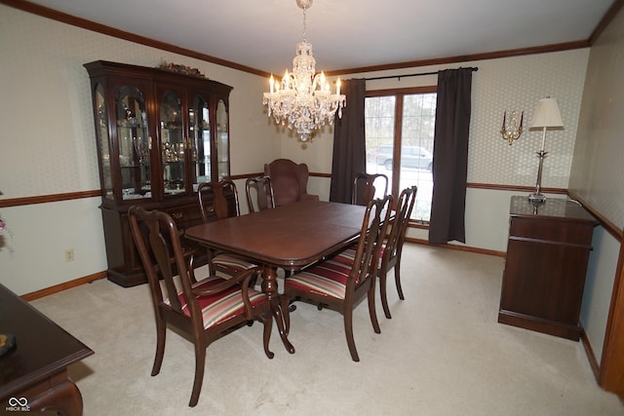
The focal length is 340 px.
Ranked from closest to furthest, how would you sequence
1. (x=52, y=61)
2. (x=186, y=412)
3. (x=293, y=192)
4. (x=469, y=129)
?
(x=186, y=412), (x=52, y=61), (x=469, y=129), (x=293, y=192)

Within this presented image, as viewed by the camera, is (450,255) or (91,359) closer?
(91,359)

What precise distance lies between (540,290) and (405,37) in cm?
256

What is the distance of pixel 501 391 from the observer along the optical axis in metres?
1.88

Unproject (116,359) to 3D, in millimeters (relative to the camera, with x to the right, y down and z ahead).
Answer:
(-1230, 951, 2135)

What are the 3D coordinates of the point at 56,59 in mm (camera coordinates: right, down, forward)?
(-2149, -1244, 2848)

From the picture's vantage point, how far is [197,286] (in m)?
2.04

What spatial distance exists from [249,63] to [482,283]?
3.79 meters

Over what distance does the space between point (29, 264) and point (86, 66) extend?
68.9 inches

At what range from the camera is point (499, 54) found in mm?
3801

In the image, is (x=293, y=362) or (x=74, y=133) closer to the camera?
(x=293, y=362)

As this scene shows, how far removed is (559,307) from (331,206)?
1911 mm

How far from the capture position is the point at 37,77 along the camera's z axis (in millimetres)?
2754

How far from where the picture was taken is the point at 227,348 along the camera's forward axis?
2266 mm

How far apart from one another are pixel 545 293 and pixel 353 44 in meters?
2.89

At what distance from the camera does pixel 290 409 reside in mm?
1746

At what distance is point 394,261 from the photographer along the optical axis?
2828 millimetres

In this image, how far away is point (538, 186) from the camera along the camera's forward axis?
9.41ft

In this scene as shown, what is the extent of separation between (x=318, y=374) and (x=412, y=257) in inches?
94.5

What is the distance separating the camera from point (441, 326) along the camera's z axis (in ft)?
8.38

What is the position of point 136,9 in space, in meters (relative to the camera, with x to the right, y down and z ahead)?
(-1.38, -1.57, 2.68)

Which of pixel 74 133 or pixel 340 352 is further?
pixel 74 133

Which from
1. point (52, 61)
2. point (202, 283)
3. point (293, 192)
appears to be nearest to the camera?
point (202, 283)
